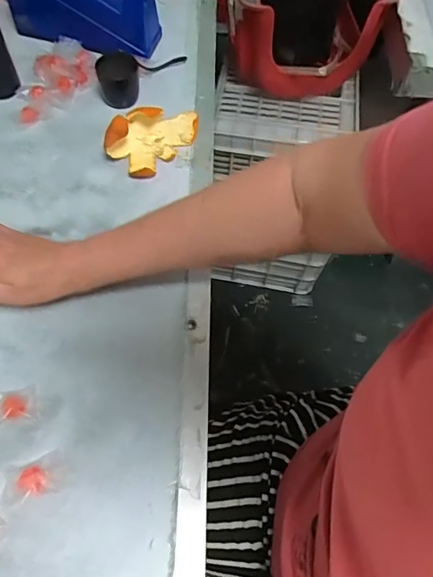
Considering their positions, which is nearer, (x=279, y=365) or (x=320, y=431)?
(x=320, y=431)

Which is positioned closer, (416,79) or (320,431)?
(320,431)

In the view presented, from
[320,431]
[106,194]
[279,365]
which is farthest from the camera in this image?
[279,365]

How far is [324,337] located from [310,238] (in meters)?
0.808

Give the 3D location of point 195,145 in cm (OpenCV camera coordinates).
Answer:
(-2.7, -18.5, 56.7)

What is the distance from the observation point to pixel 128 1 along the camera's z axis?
1.912 ft

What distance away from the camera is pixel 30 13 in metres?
0.615

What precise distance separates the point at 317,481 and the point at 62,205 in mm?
396

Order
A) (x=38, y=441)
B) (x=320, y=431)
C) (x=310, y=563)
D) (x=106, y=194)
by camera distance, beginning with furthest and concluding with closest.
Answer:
1. (x=106, y=194)
2. (x=320, y=431)
3. (x=38, y=441)
4. (x=310, y=563)

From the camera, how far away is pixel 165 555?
358 millimetres

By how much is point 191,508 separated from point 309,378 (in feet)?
2.403

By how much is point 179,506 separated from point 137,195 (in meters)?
0.329

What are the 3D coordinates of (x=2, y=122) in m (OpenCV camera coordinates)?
(-0.266, -0.207, 0.549)

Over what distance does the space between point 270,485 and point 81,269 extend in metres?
0.283

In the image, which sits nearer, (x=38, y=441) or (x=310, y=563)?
(x=310, y=563)

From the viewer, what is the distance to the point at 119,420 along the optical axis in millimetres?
404

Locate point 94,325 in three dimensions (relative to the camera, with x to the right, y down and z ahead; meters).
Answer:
(-0.123, 0.038, 0.444)

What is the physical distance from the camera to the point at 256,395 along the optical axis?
3.378ft

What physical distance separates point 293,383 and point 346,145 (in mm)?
810

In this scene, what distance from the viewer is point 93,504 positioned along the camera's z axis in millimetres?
368

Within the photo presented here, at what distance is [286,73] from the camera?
74.9 centimetres

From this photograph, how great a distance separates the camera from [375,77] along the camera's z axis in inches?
43.36

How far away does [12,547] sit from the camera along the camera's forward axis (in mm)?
352
